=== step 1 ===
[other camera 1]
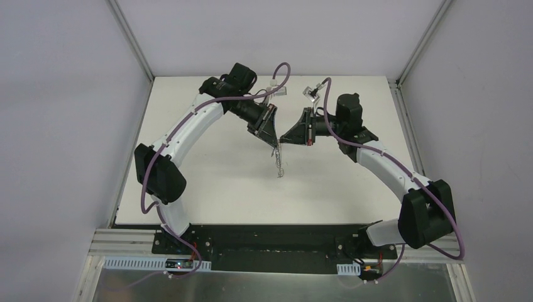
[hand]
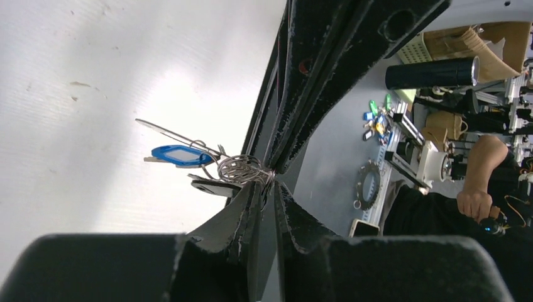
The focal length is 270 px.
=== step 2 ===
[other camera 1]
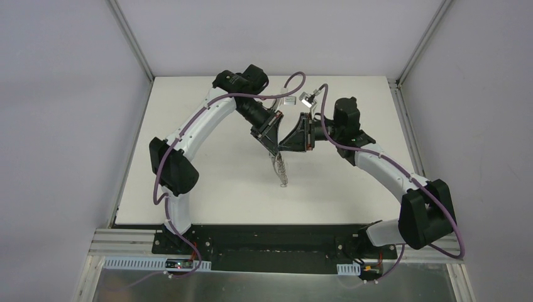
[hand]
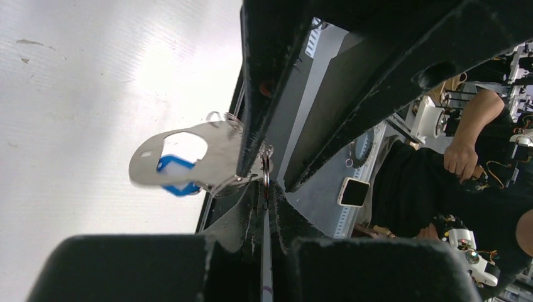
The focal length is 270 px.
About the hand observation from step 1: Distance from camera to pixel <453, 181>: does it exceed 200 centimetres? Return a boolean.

false

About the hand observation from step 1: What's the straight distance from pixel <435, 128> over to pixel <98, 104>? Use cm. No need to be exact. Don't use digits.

four hundred one centimetres

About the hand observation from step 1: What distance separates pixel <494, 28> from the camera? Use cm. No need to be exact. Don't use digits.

eighty centimetres

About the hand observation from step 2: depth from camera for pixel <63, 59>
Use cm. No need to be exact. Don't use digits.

twenty-six centimetres

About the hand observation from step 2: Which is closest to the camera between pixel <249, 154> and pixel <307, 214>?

pixel <249, 154>

